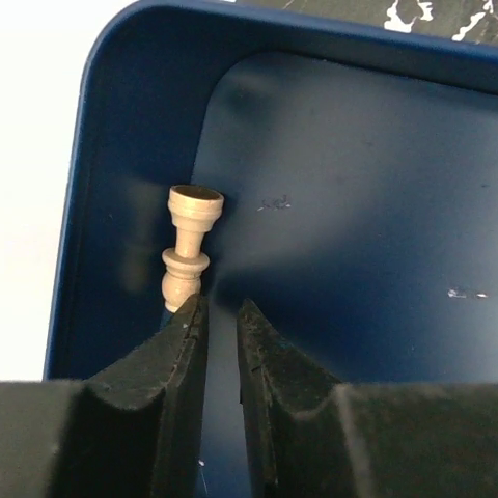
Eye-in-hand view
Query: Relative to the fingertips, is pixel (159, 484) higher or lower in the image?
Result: In the image, pixel (159, 484) appears lower than the fingertips.
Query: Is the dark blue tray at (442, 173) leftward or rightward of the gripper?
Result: I'd say right.
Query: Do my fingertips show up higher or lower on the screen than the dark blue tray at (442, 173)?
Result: The fingertips are lower in the 2D image.
